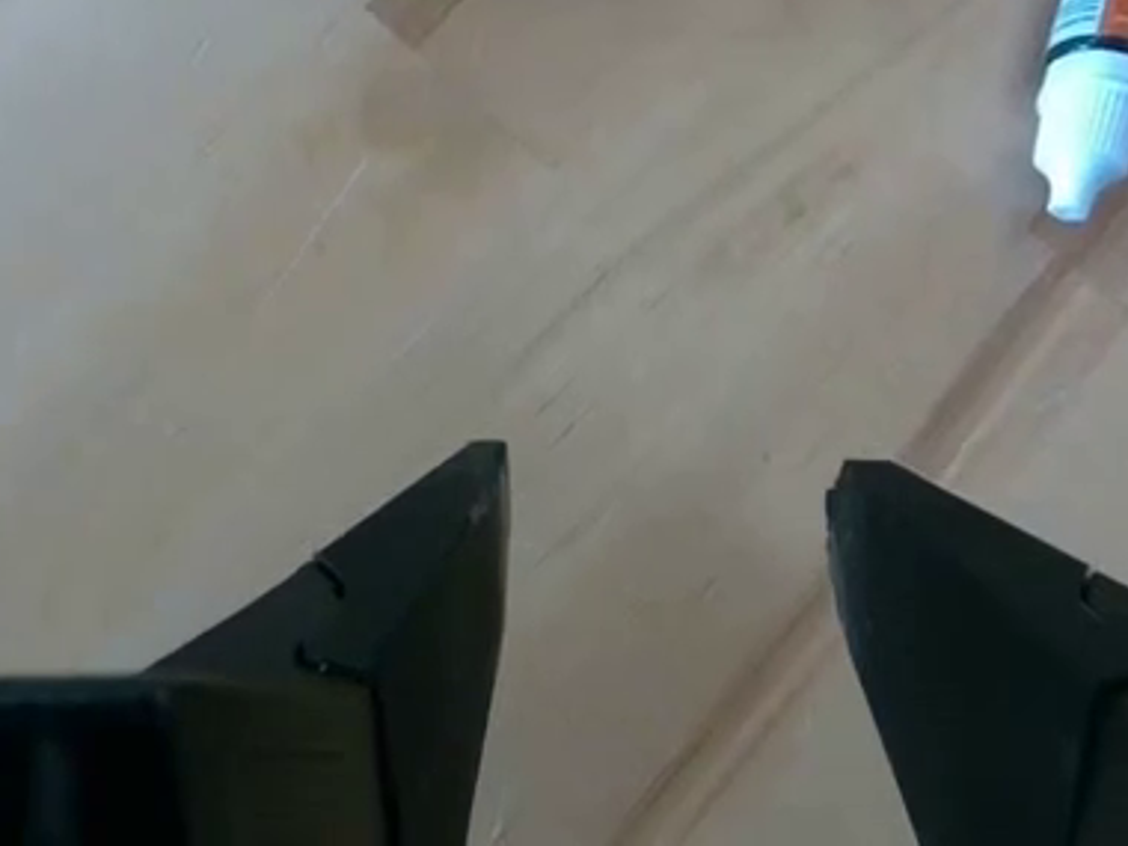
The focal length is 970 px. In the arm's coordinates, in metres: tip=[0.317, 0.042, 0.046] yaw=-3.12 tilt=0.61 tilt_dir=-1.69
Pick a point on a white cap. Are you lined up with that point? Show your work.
White cap: at (1099, 93)
Spot straight below the gripper: (629, 512)
Error right in the picture ≈ 0.072 m
Error up in the picture ≈ 0.063 m
Picture right, in the arm's axes = (cos(yaw), sin(yaw)) = (cos(-3.12), sin(-3.12)) = (-1.000, -0.022)
Picture up, in the arm's axes = (-sin(yaw), cos(yaw)) = (0.022, -1.000)
Move = error right × picture right + error up × picture up = 0.072 × (-1.000, -0.022) + 0.063 × (0.022, -1.000) = (-0.071, -0.065) m
Target = tip + move = (0.317, 0.042) + (-0.071, -0.065) = (0.246, -0.023) m
Distance to move = √((-0.071)² + (-0.065)²) = 0.096 m
Lined up (within 0.02 m)? 0.096 ≥ 0.02, so no
